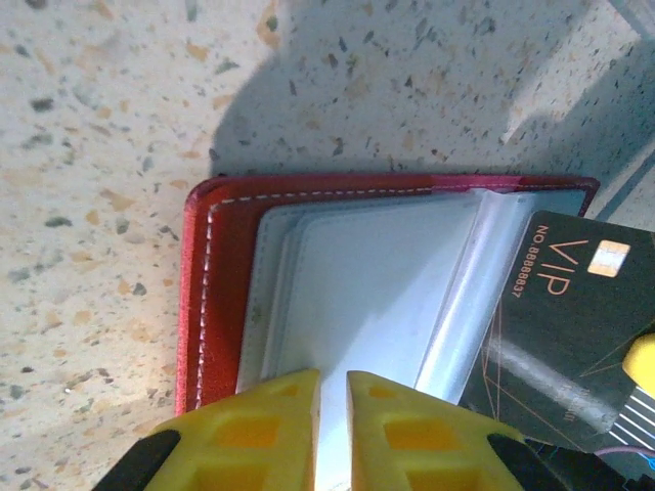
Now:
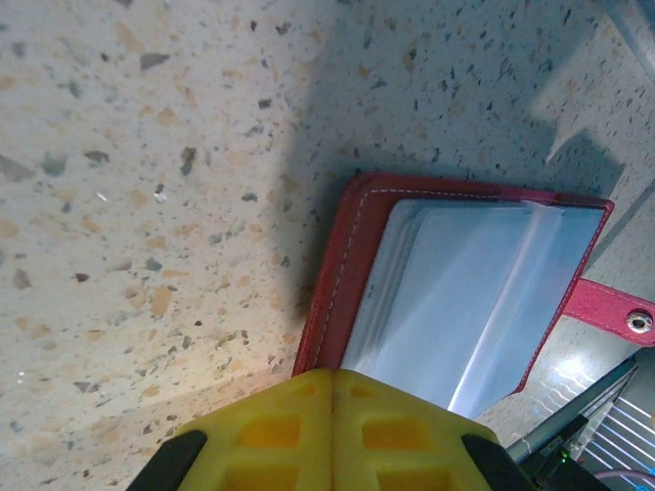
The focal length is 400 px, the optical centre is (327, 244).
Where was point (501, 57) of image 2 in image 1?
[416, 19]
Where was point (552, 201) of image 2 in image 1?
[514, 185]
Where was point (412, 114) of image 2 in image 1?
[290, 99]
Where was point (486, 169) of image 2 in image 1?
[418, 156]
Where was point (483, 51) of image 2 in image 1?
[385, 13]
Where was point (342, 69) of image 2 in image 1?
[160, 50]
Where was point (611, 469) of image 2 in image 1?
[626, 445]
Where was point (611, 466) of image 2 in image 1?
[627, 443]
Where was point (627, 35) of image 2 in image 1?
out of view
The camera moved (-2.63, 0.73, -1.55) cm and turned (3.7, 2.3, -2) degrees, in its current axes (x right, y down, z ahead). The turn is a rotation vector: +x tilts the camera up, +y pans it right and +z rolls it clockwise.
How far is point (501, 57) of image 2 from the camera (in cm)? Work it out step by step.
Same point in image 1: (416, 19)
Lens distortion: small
Corrected for the turn = (416, 19) rotated by (-3.7, -2.3, 2) degrees = (404, 56)
Parallax in x = 404 - 501 = -97 px
Pixels from centre = 404 - 327 = 77 px
Depth = (focal length * move right - pixels from centre * move ahead) / parallax = (400 * (-2.63) - 77 * (-1.55)) / (-97) = (-1052 - (-119.35)) / (-97) = -932.65 / (-97) = 9.6 cm
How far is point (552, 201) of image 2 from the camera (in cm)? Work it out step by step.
Same point in image 1: (514, 185)
Lens distortion: small
Corrected for the turn = (514, 185) rotated by (-3.7, -2.3, 2) degrees = (495, 218)
Parallax in x = 495 - 552 = -57 px
Pixels from centre = 495 - 327 = 168 px
Depth = (focal length * move right - pixels from centre * move ahead) / parallax = (400 * (-2.63) - 168 * (-1.55)) / (-57) = (-1052 - (-260.4)) / (-57) = -791.6 / (-57) = 13.9 cm
